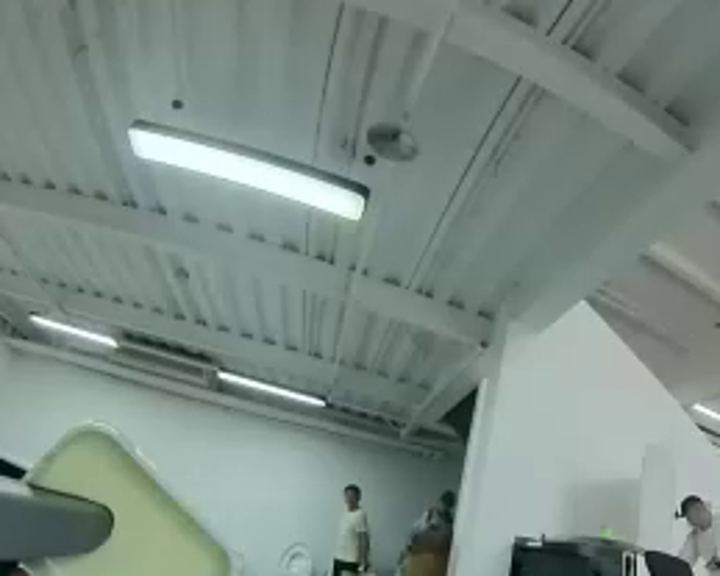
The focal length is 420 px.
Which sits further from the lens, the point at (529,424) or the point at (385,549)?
The point at (385,549)
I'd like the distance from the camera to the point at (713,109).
Approx. 1.23 metres
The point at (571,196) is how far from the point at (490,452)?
Approx. 1.41 metres
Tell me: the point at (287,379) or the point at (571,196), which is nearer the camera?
The point at (571,196)
